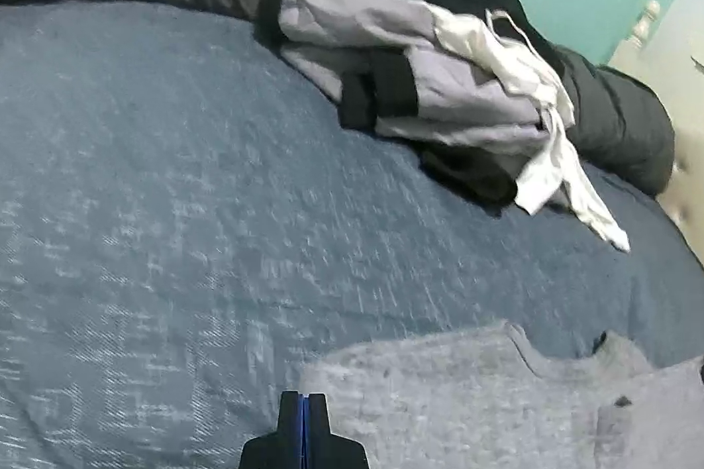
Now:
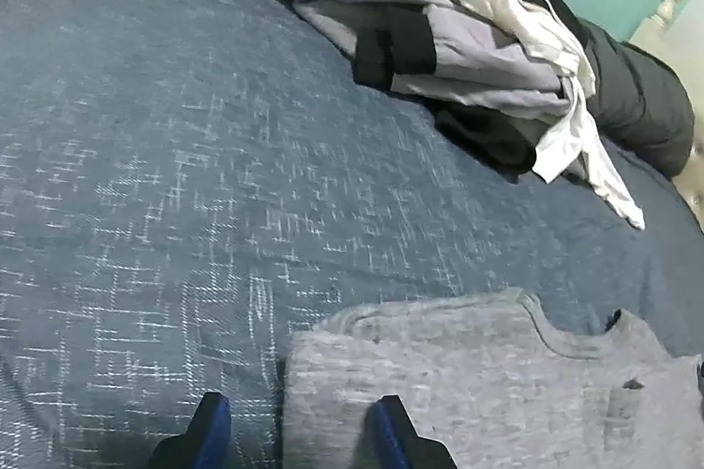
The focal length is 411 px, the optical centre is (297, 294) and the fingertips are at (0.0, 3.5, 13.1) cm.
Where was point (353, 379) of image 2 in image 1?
[364, 411]
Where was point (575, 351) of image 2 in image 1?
[562, 375]
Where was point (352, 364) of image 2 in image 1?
[362, 396]
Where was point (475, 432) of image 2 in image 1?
[467, 457]
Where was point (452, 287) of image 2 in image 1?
[440, 322]
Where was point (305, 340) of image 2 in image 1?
[320, 372]
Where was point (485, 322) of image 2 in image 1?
[472, 355]
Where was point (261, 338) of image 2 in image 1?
[261, 378]
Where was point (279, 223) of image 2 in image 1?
[274, 269]
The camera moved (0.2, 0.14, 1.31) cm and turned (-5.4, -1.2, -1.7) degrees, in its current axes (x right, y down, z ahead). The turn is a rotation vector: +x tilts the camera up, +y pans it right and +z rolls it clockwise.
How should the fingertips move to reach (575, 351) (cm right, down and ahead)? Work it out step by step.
In image 1: (562, 375)
Lens distortion: too large to triangulate
Depth by eye: about 22.5 cm
Right of the camera: about 18.4 cm
Down from the camera: about 3.8 cm
From the fingertips = (right, down, depth) - fingertips = (18.4, 3.8, 22.5) - (0.0, 3.5, 13.1) = (18.4, 0.3, 9.4) cm
Would the fingertips close on that exact spot? no
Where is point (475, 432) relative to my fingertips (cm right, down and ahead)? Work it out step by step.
In image 1: (467, 457)
Lens distortion: too large to triangulate
Depth by eye: about 16.4 cm
Right of the camera: about 8.0 cm
Down from the camera: about 6.2 cm
From the fingertips = (right, down, depth) - fingertips = (8.0, 6.2, 16.4) - (0.0, 3.5, 13.1) = (8.0, 2.7, 3.3) cm
Would the fingertips close on that exact spot? no
